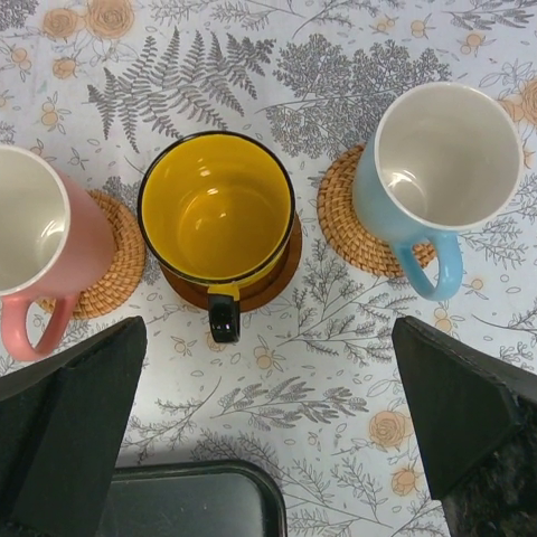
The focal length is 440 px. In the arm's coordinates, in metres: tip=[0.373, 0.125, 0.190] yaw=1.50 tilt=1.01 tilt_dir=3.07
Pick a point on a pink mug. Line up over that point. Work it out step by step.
Pink mug: at (7, 229)
Where the gripper would land: (271, 330)
Gap right in the picture ≈ -0.176 m
Gap up in the picture ≈ 0.065 m
Picture right, in the arm's axes = (cos(yaw), sin(yaw)) = (cos(1.50), sin(1.50)) = (0.071, 0.997)
Picture up, in the arm's axes = (-sin(yaw), cos(yaw)) = (-0.997, 0.071)
Move = gap right × picture right + gap up × picture up = -0.176 × (0.071, 0.997) + 0.065 × (-0.997, 0.071) = (-0.077, -0.171) m
New position = tip + move = (0.373, 0.125) + (-0.077, -0.171) = (0.296, -0.046) m
Length of the move = √((-0.077)² + (-0.171)²) = 0.188 m
Lined up before the move (within 0.02 m)? 0.188 ≥ 0.02, so no
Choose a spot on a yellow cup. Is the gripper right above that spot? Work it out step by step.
Yellow cup: at (216, 196)
Where the gripper would land: (271, 330)
Gap right in the picture ≈ -0.041 m
Gap up in the picture ≈ 0.098 m
Picture right, in the arm's axes = (cos(yaw), sin(yaw)) = (cos(1.50), sin(1.50)) = (0.071, 0.997)
Picture up, in the arm's axes = (-sin(yaw), cos(yaw)) = (-0.997, 0.071)
Move = gap right × picture right + gap up × picture up = -0.041 × (0.071, 0.997) + 0.098 × (-0.997, 0.071) = (-0.101, -0.034) m
New position = tip + move = (0.373, 0.125) + (-0.101, -0.034) = (0.272, 0.091) m
Length of the move = √((-0.101)² + (-0.034)²) = 0.107 m
Lined up (within 0.02 m)? 0.107 ≥ 0.02, so no
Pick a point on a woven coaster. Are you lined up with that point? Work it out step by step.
Woven coaster: at (363, 251)
Where the gripper would land: (271, 330)
Gap right in the picture ≈ 0.069 m
Gap up in the picture ≈ 0.059 m
Picture right, in the arm's axes = (cos(yaw), sin(yaw)) = (cos(1.50), sin(1.50)) = (0.071, 0.997)
Picture up, in the arm's axes = (-sin(yaw), cos(yaw)) = (-0.997, 0.071)
Move = gap right × picture right + gap up × picture up = 0.069 × (0.071, 0.997) + 0.059 × (-0.997, 0.071) = (-0.054, 0.073) m
New position = tip + move = (0.373, 0.125) + (-0.054, 0.073) = (0.319, 0.198) m
Length of the move = √((-0.054)² + 0.073²) = 0.091 m
Lined up (within 0.02 m)? 0.091 ≥ 0.02, so no
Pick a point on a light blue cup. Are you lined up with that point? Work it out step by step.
Light blue cup: at (440, 168)
Where the gripper would land: (271, 330)
Gap right in the picture ≈ 0.115 m
Gap up in the picture ≈ 0.110 m
Picture right, in the arm's axes = (cos(yaw), sin(yaw)) = (cos(1.50), sin(1.50)) = (0.071, 0.997)
Picture up, in the arm's axes = (-sin(yaw), cos(yaw)) = (-0.997, 0.071)
Move = gap right × picture right + gap up × picture up = 0.115 × (0.071, 0.997) + 0.110 × (-0.997, 0.071) = (-0.102, 0.122) m
New position = tip + move = (0.373, 0.125) + (-0.102, 0.122) = (0.271, 0.247) m
Length of the move = √((-0.102)² + 0.122²) = 0.159 m
Lined up (within 0.02 m)? 0.159 ≥ 0.02, so no
